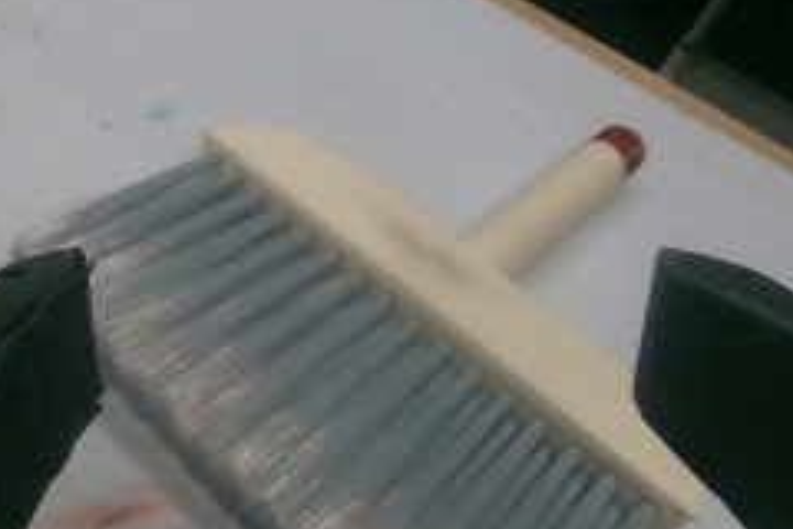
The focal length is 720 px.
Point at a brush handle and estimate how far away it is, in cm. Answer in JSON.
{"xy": [546, 209], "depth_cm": 24.3}
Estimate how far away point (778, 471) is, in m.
0.077
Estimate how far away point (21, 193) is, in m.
0.204
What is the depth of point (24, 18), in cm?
27.2
